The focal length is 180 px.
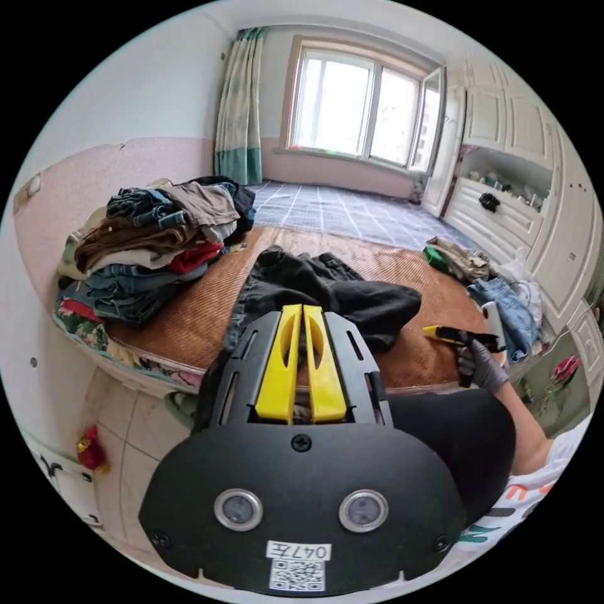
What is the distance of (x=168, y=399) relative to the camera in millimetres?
770

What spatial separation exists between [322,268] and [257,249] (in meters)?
0.560

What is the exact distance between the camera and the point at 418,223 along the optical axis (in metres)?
2.682

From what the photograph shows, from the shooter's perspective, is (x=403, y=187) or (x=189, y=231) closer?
(x=189, y=231)

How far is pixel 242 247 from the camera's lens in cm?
132.0

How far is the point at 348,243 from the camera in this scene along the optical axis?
1.622 m

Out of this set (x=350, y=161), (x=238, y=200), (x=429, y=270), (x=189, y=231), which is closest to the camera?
(x=189, y=231)

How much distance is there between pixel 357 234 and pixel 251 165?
11.177 feet

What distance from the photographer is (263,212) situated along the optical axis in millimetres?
2014

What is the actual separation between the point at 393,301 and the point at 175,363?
104.5cm

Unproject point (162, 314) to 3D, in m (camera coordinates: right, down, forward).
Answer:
(-0.742, 0.042, 0.747)

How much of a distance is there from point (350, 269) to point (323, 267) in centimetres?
22.8

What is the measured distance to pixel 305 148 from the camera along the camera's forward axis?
324.2 centimetres

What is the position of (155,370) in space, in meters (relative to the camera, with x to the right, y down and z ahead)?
(-0.714, 0.304, 0.638)

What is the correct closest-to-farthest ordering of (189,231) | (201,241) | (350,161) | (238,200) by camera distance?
(189,231), (201,241), (238,200), (350,161)

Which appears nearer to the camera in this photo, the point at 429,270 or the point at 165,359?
the point at 165,359

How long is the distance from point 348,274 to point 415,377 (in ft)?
2.476

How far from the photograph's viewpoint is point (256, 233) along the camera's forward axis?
153.8 centimetres

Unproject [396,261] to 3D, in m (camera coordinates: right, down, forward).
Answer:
(0.870, -0.427, 1.504)

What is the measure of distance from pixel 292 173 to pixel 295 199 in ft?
5.916

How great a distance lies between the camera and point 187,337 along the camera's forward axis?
2.296ft

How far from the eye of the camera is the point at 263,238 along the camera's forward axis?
1.470 metres
